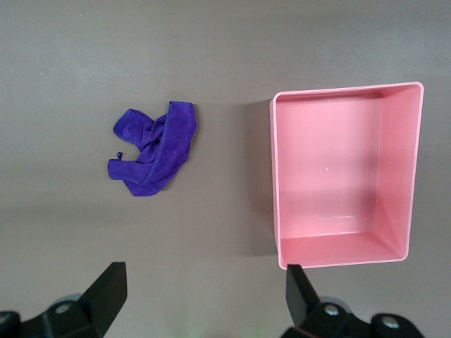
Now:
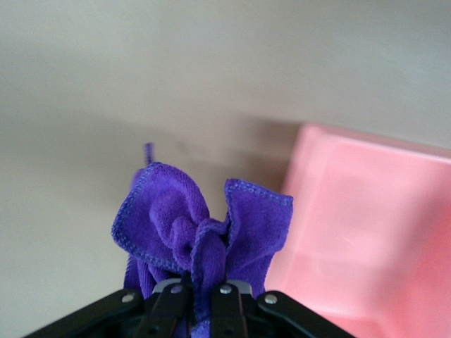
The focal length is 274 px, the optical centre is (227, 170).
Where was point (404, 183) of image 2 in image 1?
[347, 121]
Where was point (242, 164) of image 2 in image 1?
[238, 136]
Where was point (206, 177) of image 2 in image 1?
[218, 151]
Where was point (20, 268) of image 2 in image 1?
[108, 254]
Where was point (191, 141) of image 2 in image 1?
[203, 129]
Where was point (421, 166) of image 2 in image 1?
[352, 107]
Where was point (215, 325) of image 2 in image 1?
on the gripper
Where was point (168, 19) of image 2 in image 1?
[173, 62]
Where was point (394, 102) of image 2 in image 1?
[319, 72]
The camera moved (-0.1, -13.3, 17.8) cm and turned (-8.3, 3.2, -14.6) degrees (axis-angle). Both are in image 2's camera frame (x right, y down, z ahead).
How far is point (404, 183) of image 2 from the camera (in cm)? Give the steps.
Match in image 1: (347, 121)
Lens distortion: small
Corrected for the turn = (347, 121) rotated by (8.3, -3.2, 14.6) degrees = (346, 111)
Parallax in y = 111 - 183 = -72 px
Pixels from centre = 111 - 170 = -59 px
Depth = (focal length · move down - pixels from centre · move ahead) / parallax = (274 · (-13.3) - (-59) · 17.8) / (-72) = (-3644.2 - (-1050.2)) / (-72) = -2594 / (-72) = 36.0 cm
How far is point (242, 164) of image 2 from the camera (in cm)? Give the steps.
Match in image 1: (238, 136)
Lens distortion: small
Corrected for the turn = (238, 136) rotated by (8.3, -3.2, 14.6) degrees = (236, 97)
Parallax in y = 97 - 164 = -67 px
Pixels from centre = 97 - 170 = -73 px
Depth = (focal length · move down - pixels from centre · move ahead) / parallax = (274 · (-13.3) - (-73) · 17.8) / (-67) = (-3644.2 - (-1299.4)) / (-67) = -2344.8 / (-67) = 35.0 cm
